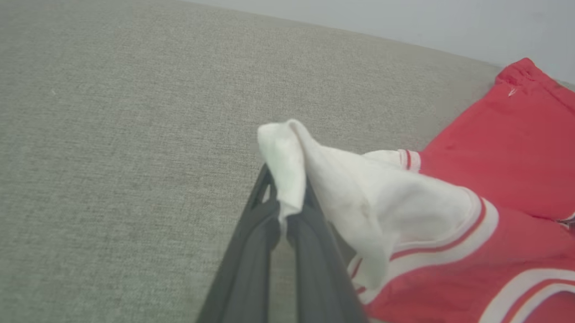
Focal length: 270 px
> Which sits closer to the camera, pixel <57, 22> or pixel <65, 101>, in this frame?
pixel <65, 101>
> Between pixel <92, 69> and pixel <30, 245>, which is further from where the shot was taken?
pixel <92, 69>
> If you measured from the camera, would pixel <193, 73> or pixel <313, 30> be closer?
pixel <193, 73>
